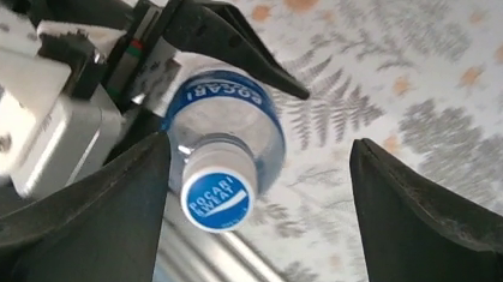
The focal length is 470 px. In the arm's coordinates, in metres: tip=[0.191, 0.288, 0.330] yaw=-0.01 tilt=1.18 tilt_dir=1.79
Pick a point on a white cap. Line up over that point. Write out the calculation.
White cap: pixel (219, 191)
Where the gripper would land: (431, 186)
Gap right in the image ≈ -0.031 m
Gap up in the image ≈ -0.013 m
Image right, in the arm's axes = (cos(yaw), sin(yaw)) = (cos(-0.01), sin(-0.01)) = (1.000, -0.010)
Image up, in the arm's axes = (-sin(yaw), cos(yaw)) = (0.010, 1.000)
Move = gap right × image right + gap up × image up = -0.031 × (1.000, -0.010) + (-0.013) × (0.010, 1.000) = (-0.031, -0.013) m
New position = tip + move = (0.191, 0.288) + (-0.031, -0.013) = (0.160, 0.275) m
Distance to move = √((-0.031)² + (-0.013)²) = 0.034 m
Lined up before moving (within 0.02 m)? 0.034 ≥ 0.02, so no
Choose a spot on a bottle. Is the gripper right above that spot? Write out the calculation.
Bottle: pixel (221, 125)
Where the gripper would land: (431, 186)
Gap right in the image ≈ -0.046 m
Gap up in the image ≈ 0.018 m
Image right, in the arm's axes = (cos(yaw), sin(yaw)) = (cos(-0.01), sin(-0.01)) = (1.000, -0.010)
Image up, in the arm's axes = (-sin(yaw), cos(yaw)) = (0.010, 1.000)
Move = gap right × image right + gap up × image up = -0.046 × (1.000, -0.010) + 0.018 × (0.010, 1.000) = (-0.046, 0.018) m
New position = tip + move = (0.191, 0.288) + (-0.046, 0.018) = (0.145, 0.306) m
Distance to move = √((-0.046)² + 0.018²) = 0.049 m
Lined up (within 0.02 m)? 0.049 ≥ 0.02, so no
